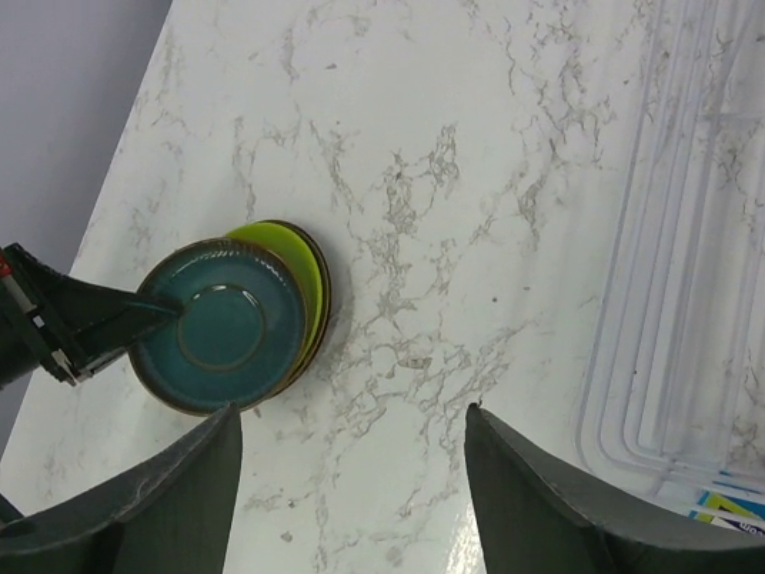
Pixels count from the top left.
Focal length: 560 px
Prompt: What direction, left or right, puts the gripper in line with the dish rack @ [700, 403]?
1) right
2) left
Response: 1

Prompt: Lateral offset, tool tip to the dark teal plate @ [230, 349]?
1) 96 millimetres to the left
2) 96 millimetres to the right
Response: 1

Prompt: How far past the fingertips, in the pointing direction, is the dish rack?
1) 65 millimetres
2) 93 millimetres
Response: 2

